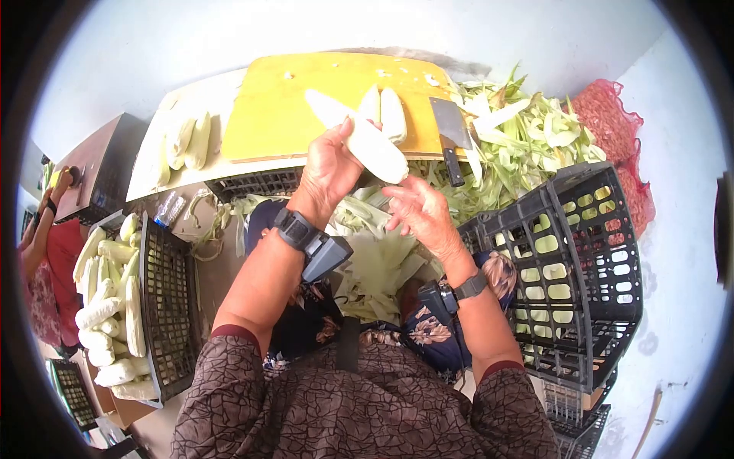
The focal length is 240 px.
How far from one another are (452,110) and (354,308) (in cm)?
60.5

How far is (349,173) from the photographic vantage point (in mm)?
297

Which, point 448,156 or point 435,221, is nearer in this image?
point 435,221

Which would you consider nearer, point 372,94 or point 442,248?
point 442,248

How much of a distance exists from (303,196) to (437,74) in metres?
0.618

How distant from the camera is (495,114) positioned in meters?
0.491

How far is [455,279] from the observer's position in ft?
1.017

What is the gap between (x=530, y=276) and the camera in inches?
18.08

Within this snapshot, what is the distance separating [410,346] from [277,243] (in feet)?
0.927

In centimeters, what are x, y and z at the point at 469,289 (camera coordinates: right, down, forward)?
(13.0, 8.2, 30.3)

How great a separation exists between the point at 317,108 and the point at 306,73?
32.1cm

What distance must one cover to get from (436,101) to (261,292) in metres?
0.600

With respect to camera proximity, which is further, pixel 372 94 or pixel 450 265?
pixel 372 94

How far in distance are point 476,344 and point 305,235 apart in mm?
290

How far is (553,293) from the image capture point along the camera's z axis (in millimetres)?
477

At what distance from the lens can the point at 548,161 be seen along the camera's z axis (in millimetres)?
547

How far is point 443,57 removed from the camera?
608mm

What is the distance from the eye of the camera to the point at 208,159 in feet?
1.343

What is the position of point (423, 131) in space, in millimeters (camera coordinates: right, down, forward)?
(111, -229, 505)

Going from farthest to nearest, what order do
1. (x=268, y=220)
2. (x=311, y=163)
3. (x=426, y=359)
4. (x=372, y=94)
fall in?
(x=372, y=94)
(x=426, y=359)
(x=268, y=220)
(x=311, y=163)

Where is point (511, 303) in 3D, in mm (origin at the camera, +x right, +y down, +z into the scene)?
(330, 178, 481)

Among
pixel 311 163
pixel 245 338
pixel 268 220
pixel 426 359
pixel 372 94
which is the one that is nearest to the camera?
pixel 245 338

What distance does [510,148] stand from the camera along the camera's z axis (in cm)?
47.0
